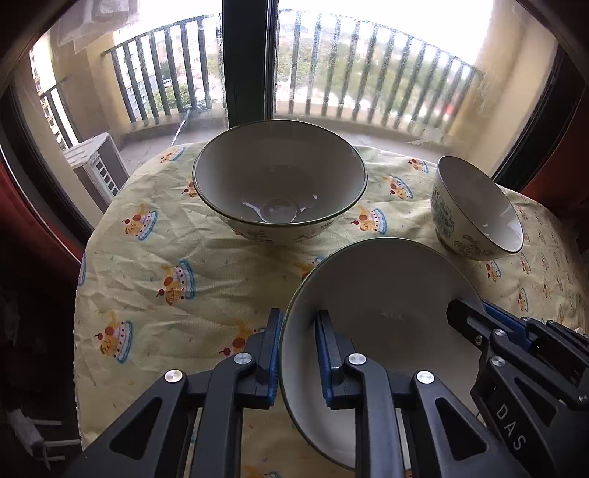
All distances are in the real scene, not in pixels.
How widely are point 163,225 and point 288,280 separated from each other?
0.133 metres

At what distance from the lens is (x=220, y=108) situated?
1551mm

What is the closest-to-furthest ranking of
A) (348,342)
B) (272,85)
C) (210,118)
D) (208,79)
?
(348,342)
(272,85)
(208,79)
(210,118)

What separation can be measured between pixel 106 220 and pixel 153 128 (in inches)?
81.75

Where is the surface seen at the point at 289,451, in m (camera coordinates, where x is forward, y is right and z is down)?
(0.114, -0.005, 0.135)

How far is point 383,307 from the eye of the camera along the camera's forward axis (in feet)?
0.431

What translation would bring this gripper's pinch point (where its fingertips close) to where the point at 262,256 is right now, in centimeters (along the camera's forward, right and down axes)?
(5.7, -2.8, -3.5)

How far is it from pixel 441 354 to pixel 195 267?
19.7cm

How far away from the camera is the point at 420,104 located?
146.5 cm

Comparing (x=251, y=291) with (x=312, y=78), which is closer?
(x=251, y=291)

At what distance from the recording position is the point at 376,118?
167.7 cm

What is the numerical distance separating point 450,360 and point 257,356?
120mm

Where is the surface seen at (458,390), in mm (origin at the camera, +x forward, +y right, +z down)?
(94, 100, 82)

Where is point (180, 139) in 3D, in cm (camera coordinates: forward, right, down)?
(144.4, -91.6, -93.0)

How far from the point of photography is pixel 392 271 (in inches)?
5.00

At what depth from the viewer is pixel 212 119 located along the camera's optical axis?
1.596 m

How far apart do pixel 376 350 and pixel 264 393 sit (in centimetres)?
8.7

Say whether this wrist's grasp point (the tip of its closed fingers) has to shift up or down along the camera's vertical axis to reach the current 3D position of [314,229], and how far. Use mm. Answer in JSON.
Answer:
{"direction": "up", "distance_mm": 52}

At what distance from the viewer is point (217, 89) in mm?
1403

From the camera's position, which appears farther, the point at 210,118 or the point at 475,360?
the point at 210,118

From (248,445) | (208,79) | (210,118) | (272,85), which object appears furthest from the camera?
(210,118)

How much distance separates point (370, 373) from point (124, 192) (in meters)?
0.280

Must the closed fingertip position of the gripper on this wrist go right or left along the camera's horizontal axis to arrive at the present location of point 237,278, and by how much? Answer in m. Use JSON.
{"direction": "left", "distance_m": 0.047}

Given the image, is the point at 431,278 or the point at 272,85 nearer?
the point at 431,278

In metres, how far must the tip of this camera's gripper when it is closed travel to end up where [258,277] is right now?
0.059

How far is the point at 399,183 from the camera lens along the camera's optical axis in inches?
9.97

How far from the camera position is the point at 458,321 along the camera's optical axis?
108mm
